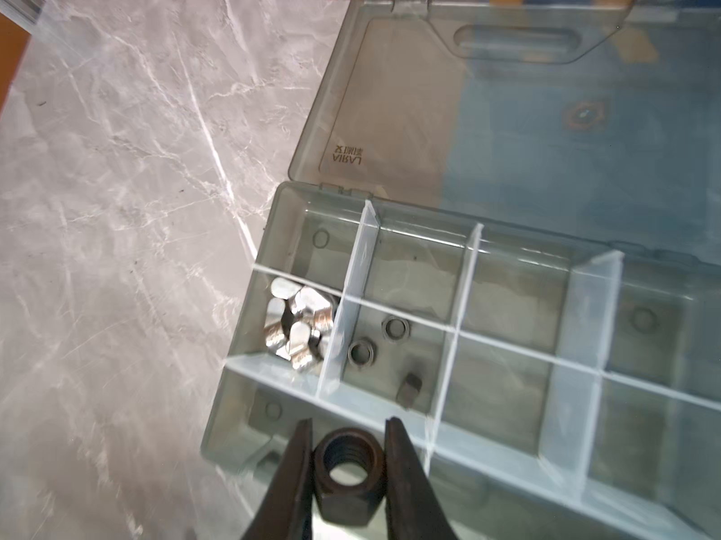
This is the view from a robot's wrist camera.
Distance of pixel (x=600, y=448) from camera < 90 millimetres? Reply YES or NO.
NO
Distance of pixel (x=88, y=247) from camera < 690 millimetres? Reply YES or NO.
YES
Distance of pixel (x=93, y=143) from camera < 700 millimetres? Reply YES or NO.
YES
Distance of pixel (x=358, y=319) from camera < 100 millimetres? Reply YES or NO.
NO
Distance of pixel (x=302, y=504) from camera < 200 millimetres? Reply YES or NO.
YES
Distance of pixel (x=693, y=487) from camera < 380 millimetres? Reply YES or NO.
YES
